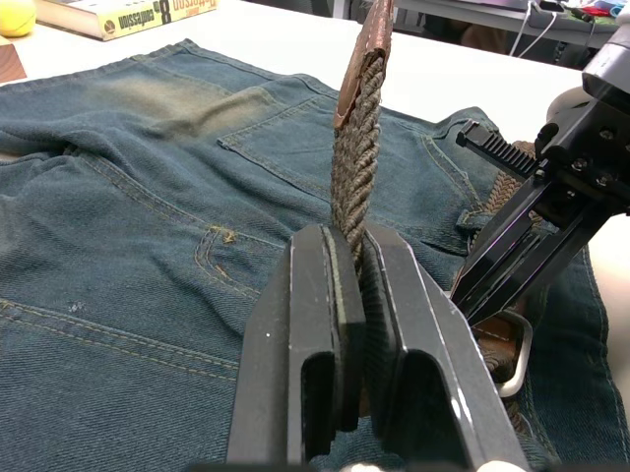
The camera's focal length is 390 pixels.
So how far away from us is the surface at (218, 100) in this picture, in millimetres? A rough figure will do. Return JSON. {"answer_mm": 355}
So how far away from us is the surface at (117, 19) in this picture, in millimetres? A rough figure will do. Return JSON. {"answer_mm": 496}
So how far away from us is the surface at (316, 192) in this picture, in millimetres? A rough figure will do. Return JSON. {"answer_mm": 269}
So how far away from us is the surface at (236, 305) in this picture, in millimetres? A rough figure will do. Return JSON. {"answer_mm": 185}
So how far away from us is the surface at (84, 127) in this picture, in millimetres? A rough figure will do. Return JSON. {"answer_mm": 273}
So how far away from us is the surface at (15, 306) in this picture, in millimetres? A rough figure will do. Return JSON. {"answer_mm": 178}
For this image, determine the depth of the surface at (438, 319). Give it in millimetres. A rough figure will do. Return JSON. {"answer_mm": 63}
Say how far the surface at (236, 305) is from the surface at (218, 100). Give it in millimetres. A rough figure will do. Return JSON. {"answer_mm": 237}
